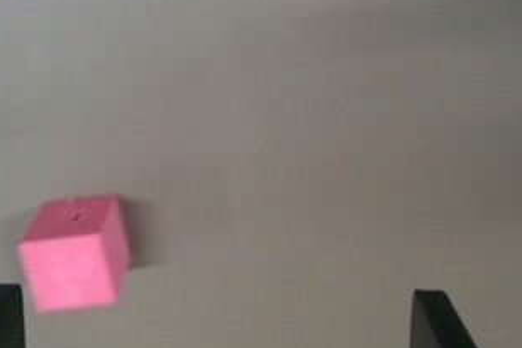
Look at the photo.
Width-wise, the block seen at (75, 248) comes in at 8 cm.
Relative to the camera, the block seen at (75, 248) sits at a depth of 47 cm.
